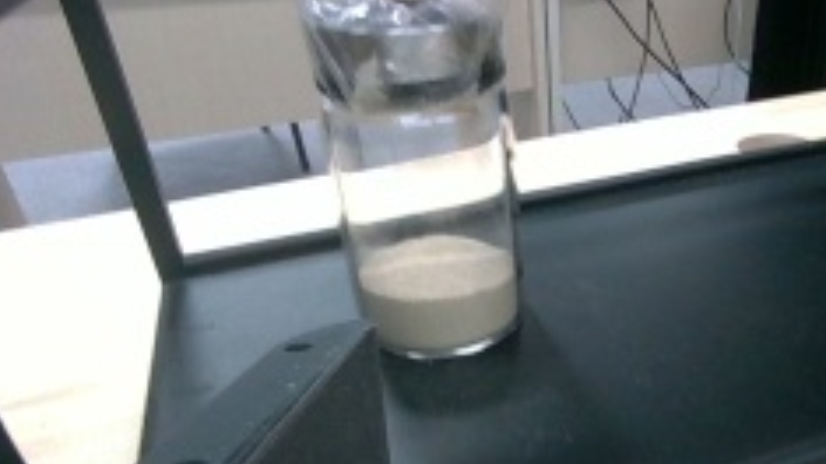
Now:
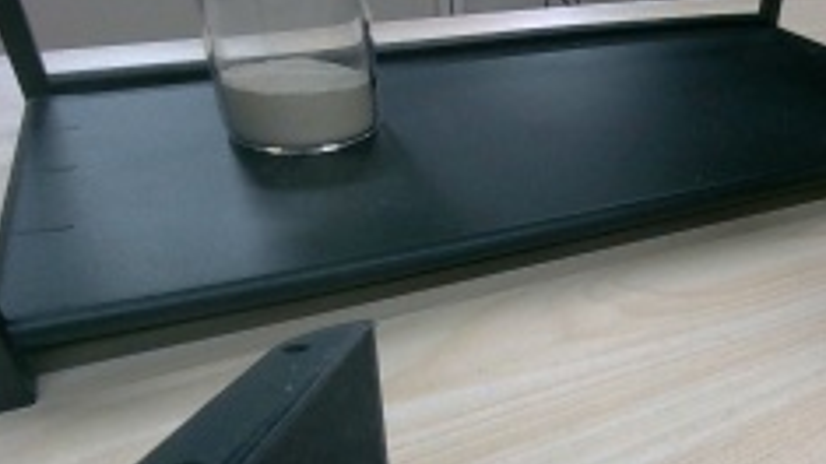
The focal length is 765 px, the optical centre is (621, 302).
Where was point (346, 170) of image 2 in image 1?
[494, 381]
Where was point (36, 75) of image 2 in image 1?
[172, 256]
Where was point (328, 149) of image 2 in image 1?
[472, 350]
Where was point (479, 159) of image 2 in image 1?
[639, 359]
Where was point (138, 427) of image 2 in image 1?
out of view
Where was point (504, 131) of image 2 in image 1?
[660, 313]
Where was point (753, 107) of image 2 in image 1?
out of view
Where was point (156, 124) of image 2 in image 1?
[290, 316]
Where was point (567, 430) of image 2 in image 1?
out of view
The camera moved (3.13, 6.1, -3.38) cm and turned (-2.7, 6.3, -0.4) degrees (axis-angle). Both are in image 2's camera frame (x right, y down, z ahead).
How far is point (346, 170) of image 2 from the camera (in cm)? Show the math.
Same point in image 1: (494, 381)
Lens distortion: small
With the camera's turn undone = (494, 381) rotated by (2.7, -6.3, 0.4) degrees = (406, 345)
Parallax in y = 345 − 170 = 175 px
Pixels from centre = 345 − 302 = 43 px
Depth = (focal length × move down − pixels from centre × move ahead) ÷ parallax = (765 × 6.1 − 43 × (-3.38)) ÷ 175 = (4666.5 − (-145.34)) ÷ 175 = 4811.84 ÷ 175 = 27.5 cm
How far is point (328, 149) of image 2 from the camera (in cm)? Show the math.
Same point in image 1: (472, 350)
Lens distortion: small
With the camera's turn undone = (472, 350) rotated by (2.7, -6.3, 0.4) degrees = (383, 313)
Parallax in y = 313 − 149 = 164 px
Pixels from centre = 313 − 302 = 11 px
Depth = (focal length × move down − pixels from centre × move ahead) ÷ parallax = (765 × 6.1 − 11 × (-3.38)) ÷ 164 = (4666.5 − (-37.18)) ÷ 164 = 4703.68 ÷ 164 = 28.7 cm
